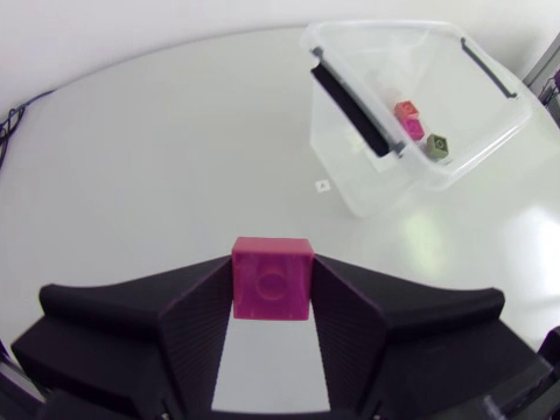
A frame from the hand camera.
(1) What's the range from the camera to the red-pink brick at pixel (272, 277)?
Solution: Maybe 0.096 m.
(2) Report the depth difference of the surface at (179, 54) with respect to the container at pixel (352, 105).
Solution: 0.226 m more distance.
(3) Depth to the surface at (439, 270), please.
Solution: Its depth is about 0.314 m.
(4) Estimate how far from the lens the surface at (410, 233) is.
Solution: The surface at (410, 233) sits about 0.329 m away.
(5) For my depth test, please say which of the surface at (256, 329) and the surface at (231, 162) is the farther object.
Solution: The surface at (231, 162) is farther.
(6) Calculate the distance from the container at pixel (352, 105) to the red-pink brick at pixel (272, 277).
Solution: 0.156 m
